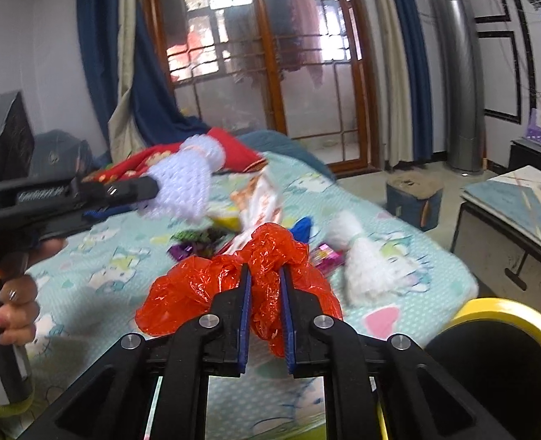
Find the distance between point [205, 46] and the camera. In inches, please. 60.9 in
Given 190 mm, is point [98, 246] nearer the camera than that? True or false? False
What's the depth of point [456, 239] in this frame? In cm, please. 73.3 cm
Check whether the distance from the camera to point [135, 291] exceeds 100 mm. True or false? True
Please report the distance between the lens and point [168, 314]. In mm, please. 127 mm
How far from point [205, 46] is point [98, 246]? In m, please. 1.782 m
